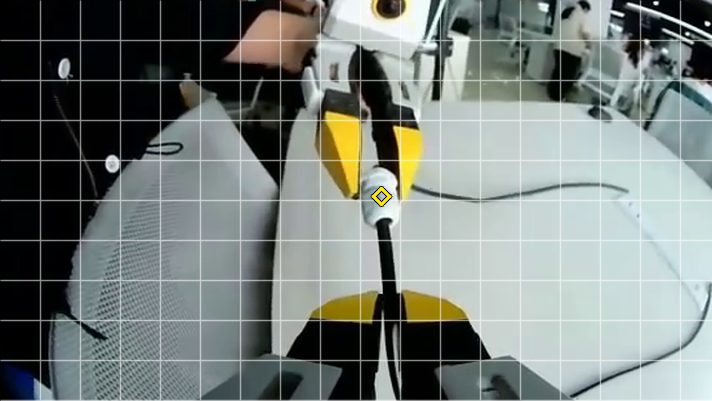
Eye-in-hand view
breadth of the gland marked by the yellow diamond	19 mm.
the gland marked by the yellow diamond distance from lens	137 mm.
